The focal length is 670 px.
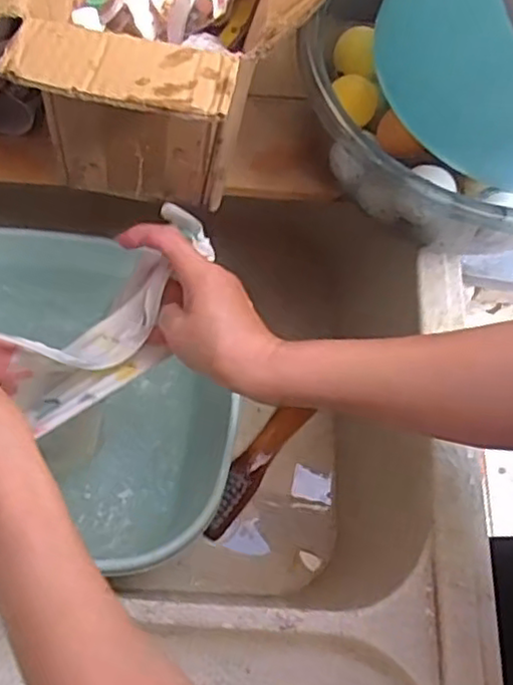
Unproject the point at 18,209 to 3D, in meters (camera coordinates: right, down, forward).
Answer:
(-0.269, -0.147, 0.734)

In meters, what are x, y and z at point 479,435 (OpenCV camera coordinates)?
(0.124, 0.054, 0.394)

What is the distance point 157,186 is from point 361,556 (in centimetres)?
40.0

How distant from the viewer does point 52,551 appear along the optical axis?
10.35 inches

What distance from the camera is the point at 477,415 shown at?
38.3 centimetres

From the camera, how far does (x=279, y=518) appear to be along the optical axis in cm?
71.8

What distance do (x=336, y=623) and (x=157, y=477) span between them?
0.262 m

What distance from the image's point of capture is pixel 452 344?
39.2 cm

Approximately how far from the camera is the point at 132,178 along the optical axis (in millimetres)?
492

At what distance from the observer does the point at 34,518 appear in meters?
0.268

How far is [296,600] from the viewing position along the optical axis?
2.113 ft

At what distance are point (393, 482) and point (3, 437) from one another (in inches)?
17.88

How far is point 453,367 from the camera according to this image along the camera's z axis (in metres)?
0.381

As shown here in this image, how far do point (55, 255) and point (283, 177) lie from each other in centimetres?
22.7

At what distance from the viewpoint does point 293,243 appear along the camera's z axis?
75.1 cm

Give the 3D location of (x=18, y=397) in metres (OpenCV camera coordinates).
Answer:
(-0.166, 0.039, 0.449)

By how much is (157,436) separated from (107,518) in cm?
9.3

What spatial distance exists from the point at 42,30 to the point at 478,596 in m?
0.439
